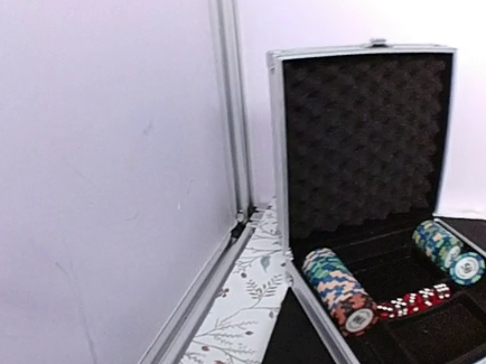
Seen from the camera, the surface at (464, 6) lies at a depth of 401 millimetres.
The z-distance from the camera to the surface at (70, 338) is 272 millimetres.
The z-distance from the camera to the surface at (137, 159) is 355 millimetres.
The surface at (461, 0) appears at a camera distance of 399 millimetres.
